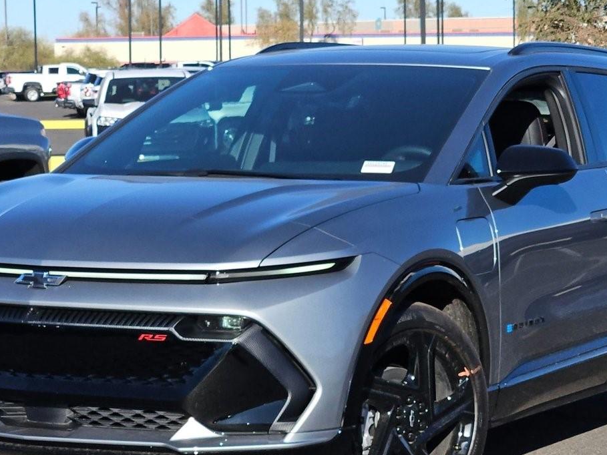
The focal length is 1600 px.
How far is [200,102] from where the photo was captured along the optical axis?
686cm

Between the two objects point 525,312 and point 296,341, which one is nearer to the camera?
point 296,341

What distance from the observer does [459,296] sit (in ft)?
19.2

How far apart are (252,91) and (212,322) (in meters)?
1.94

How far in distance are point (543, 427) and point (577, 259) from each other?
141 cm

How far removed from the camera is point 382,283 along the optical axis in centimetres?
532

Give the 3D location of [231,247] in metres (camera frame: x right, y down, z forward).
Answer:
(-0.23, 0.07, 5.11)

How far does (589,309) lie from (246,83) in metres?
1.74

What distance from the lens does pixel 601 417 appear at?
26.1ft

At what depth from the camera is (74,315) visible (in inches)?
202

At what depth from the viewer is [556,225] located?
6420 mm

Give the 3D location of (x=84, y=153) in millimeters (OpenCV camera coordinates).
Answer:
(-927, -315, 6776)

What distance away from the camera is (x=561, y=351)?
6496mm

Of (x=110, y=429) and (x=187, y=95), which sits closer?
(x=110, y=429)

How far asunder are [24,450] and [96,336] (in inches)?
18.7

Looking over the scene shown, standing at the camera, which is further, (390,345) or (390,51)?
(390,51)

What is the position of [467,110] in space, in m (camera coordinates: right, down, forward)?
(0.64, -0.46, 6.29)

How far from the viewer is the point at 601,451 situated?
7104mm

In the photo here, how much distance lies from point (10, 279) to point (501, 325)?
1.90 m

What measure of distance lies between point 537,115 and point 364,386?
6.80ft

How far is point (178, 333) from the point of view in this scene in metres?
5.03
